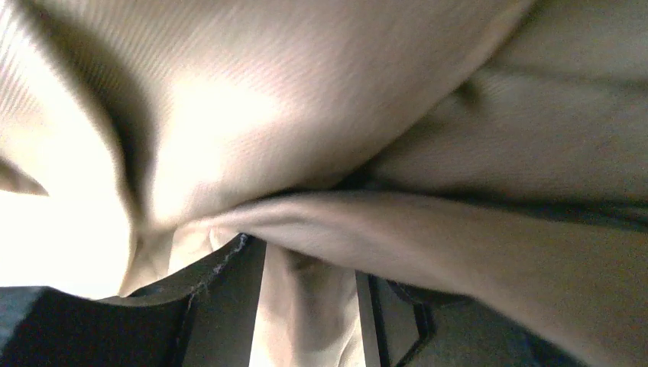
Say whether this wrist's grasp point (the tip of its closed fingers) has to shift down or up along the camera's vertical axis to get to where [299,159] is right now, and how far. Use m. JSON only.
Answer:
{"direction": "up", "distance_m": 0.027}

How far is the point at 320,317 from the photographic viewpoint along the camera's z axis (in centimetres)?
13.6

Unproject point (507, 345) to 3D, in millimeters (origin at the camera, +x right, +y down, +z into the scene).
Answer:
(19, 16, 34)

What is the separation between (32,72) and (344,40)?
0.09m

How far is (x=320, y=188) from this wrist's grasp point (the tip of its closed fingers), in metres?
0.04

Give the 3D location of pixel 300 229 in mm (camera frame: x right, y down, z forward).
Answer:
(-8, 13, 105)

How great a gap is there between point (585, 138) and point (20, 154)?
183 millimetres

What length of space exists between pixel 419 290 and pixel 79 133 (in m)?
0.12

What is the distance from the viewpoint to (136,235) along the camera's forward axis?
0.14 metres

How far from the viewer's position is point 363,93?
0.09 metres

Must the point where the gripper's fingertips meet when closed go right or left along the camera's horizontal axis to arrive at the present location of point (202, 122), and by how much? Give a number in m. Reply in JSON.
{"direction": "left", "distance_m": 0.031}

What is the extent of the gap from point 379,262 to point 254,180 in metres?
0.05

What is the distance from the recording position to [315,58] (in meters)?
0.08

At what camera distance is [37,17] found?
89mm

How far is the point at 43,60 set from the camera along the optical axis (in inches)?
3.68

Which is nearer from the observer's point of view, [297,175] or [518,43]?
[518,43]

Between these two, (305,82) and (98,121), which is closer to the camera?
(305,82)

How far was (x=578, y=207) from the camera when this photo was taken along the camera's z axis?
0.10 m

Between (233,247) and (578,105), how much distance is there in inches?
4.23

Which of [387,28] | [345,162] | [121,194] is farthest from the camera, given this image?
[121,194]

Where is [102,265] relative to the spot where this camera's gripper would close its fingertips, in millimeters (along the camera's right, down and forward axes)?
(-98, 18, 3)

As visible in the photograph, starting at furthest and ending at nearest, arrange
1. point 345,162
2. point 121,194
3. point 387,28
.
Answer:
point 121,194 > point 345,162 > point 387,28

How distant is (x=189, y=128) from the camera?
0.10m

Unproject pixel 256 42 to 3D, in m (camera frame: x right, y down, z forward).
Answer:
(-0.018, -0.037, 0.083)

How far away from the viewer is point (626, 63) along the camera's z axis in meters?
0.08

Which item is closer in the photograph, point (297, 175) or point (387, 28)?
point (387, 28)

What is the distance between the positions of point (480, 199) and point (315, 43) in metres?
0.07
